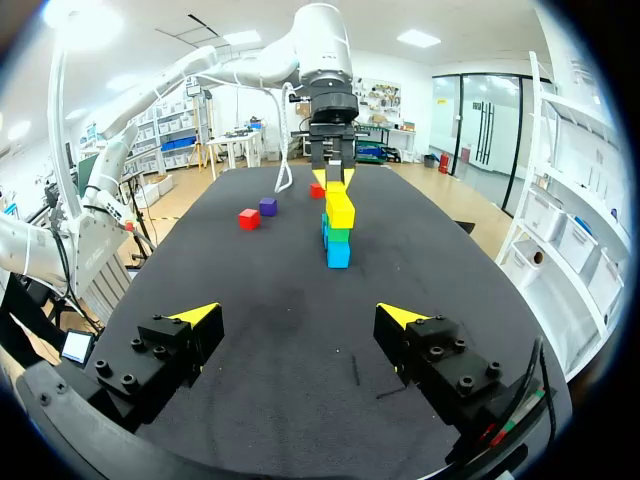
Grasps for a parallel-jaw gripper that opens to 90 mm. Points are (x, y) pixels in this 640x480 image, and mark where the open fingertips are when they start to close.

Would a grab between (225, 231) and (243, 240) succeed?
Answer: No

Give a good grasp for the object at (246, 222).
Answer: [[237, 232], [262, 214]]

